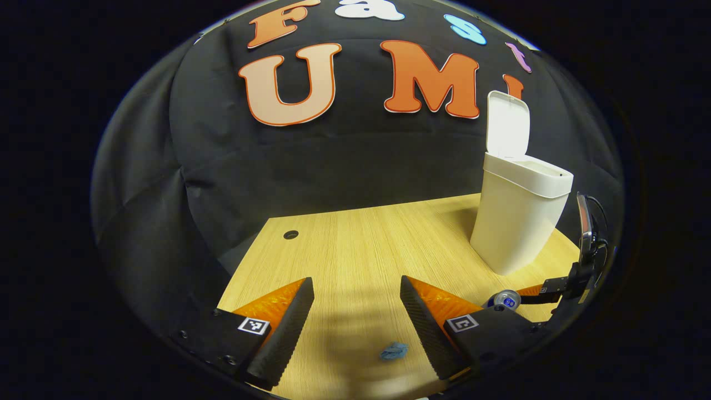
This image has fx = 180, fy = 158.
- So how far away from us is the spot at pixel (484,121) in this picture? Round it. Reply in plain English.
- The spot at pixel (484,121) lies at roughly 46 centimeters from the camera.
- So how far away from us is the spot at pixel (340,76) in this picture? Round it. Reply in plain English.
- The spot at pixel (340,76) lies at roughly 38 centimeters from the camera.
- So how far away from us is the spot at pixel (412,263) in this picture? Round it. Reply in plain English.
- The spot at pixel (412,263) lies at roughly 41 centimeters from the camera.
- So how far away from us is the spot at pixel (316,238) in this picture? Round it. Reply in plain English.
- The spot at pixel (316,238) lies at roughly 54 centimeters from the camera.
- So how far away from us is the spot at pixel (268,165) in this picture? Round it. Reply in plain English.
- The spot at pixel (268,165) lies at roughly 53 centimeters from the camera.
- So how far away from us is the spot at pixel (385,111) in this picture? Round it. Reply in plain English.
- The spot at pixel (385,111) lies at roughly 45 centimeters from the camera.
